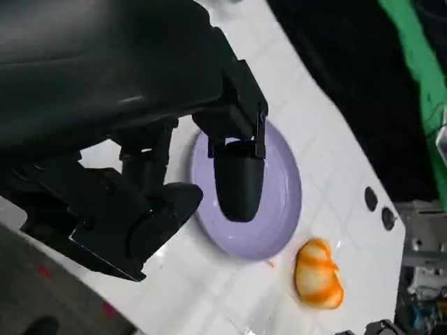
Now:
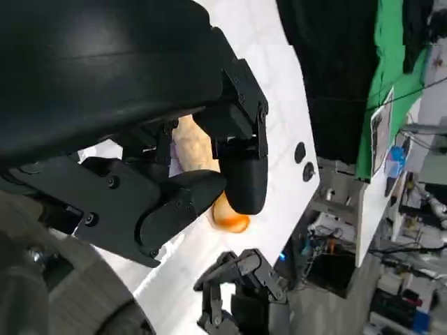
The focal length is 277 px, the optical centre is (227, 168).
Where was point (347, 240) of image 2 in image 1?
out of view
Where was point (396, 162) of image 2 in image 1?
out of view
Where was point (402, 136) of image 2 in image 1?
out of view
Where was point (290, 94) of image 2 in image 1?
[339, 139]
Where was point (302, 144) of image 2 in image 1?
[370, 189]
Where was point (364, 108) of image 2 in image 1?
[423, 136]
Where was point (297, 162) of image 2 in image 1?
[371, 209]
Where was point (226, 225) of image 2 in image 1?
[316, 301]
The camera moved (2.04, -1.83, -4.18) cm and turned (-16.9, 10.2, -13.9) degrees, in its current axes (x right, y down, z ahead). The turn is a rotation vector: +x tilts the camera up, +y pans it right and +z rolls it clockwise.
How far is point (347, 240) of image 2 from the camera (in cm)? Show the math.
Same point in image 1: out of view, so can't triangulate
Depth ≈ 212.6 cm
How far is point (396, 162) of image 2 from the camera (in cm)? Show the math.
Same point in image 1: out of view, so can't triangulate
Depth ≈ 129.7 cm
